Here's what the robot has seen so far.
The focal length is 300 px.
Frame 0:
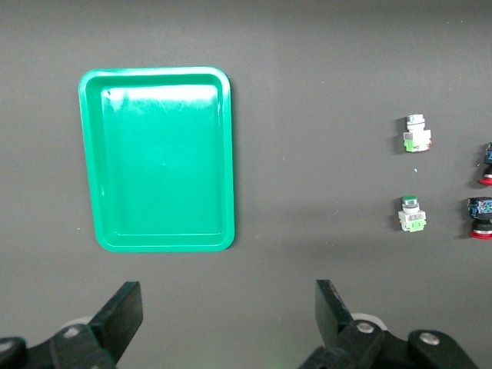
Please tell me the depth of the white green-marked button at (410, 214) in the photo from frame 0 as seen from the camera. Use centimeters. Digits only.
54.4
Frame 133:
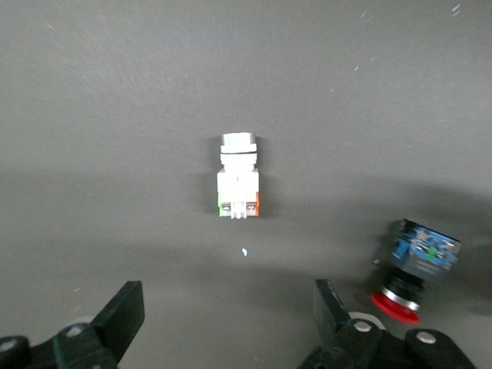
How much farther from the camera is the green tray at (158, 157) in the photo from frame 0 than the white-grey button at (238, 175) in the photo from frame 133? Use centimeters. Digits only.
34.1
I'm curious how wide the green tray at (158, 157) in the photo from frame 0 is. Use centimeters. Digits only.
26.5
